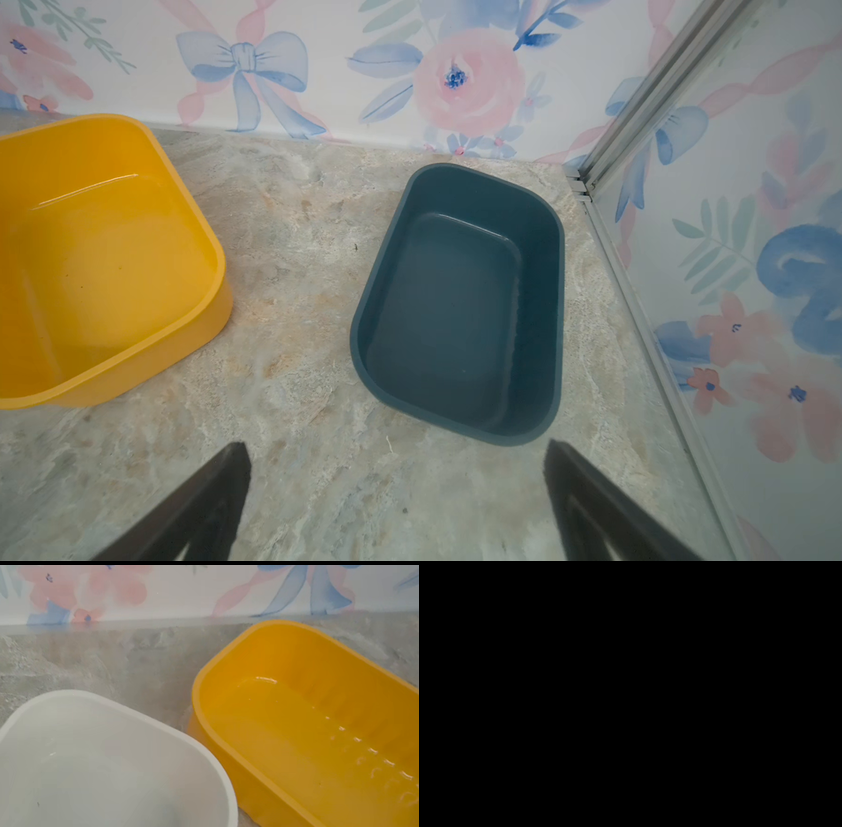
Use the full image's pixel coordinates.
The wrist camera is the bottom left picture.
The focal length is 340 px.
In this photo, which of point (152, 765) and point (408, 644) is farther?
point (408, 644)

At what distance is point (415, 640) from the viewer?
1.668 ft

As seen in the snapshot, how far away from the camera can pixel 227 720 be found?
13.55 inches

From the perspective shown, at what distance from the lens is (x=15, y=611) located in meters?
0.35

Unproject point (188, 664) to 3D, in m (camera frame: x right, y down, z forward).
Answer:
(-0.025, -0.031, 0.378)

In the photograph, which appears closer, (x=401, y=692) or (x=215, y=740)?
(x=215, y=740)

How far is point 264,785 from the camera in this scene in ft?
0.80

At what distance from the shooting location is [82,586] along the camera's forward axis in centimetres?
36.1

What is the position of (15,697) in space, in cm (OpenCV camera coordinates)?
(-18.3, 0.1, 28.6)

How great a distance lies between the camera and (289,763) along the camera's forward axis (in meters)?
0.34

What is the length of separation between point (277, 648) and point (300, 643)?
0.02 metres

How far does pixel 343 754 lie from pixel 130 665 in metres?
0.21

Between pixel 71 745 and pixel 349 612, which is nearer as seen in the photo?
pixel 71 745

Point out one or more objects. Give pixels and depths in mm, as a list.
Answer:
- white tub (81, 809): 241 mm

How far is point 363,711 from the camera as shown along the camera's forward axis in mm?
363

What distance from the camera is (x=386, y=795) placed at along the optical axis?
0.34 m

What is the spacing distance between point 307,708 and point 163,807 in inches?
7.47

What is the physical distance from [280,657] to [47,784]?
252 mm
